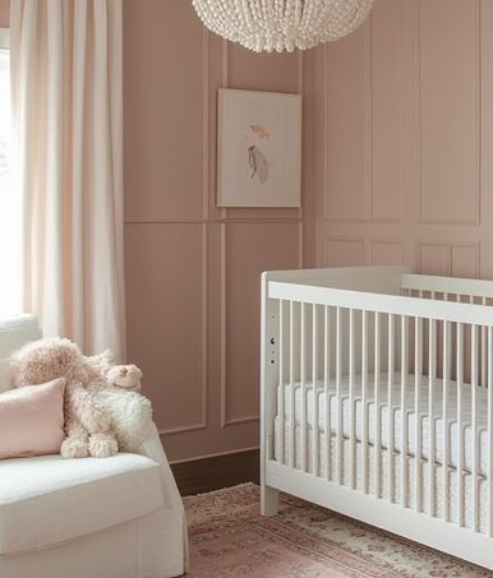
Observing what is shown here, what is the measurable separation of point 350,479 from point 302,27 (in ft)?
5.52

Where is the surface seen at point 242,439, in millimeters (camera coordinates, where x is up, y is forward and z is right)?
(-731, 4689, -21)

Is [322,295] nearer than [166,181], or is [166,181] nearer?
[322,295]

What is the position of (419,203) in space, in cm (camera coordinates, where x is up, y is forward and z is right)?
(38, 425, 76)

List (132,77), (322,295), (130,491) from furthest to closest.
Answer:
(132,77) → (322,295) → (130,491)

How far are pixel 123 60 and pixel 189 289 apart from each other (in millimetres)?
1065

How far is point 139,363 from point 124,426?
122 centimetres

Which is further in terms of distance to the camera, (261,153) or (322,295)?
(261,153)

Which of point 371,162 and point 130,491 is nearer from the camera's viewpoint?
point 130,491

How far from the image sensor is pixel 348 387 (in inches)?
142

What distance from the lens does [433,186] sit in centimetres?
419

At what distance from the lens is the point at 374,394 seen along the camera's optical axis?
11.1ft

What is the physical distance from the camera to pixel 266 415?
3.81 meters

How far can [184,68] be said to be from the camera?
4.37m

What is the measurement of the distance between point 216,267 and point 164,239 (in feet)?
1.02

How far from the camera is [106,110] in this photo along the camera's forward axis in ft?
13.1

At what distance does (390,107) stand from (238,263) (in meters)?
1.01

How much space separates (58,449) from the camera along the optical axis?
3.13 m

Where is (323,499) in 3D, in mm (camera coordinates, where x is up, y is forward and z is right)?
(-774, 3548, 284)

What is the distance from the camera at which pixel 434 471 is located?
3.12 metres

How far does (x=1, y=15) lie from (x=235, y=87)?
3.79 ft

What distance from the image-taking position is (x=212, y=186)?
4.49 meters

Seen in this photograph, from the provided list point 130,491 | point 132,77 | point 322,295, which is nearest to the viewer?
point 130,491
